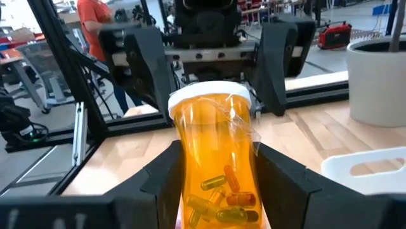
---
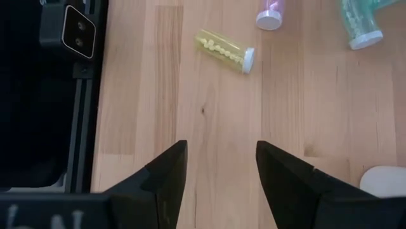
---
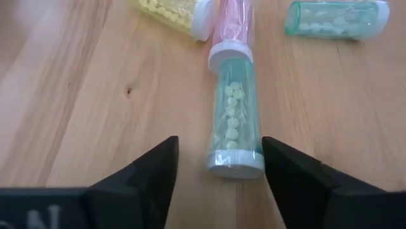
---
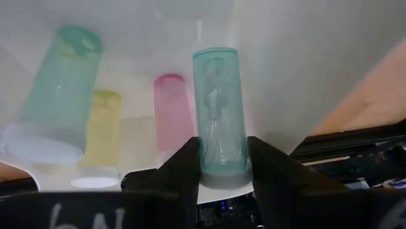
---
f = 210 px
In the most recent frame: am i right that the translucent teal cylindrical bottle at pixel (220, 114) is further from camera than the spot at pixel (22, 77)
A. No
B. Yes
A
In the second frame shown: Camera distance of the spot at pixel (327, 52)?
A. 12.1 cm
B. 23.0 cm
B
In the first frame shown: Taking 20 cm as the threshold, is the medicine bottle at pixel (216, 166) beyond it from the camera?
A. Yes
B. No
B
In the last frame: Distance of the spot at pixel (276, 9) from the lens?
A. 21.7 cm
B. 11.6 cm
B
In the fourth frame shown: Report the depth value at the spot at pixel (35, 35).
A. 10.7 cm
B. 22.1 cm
A
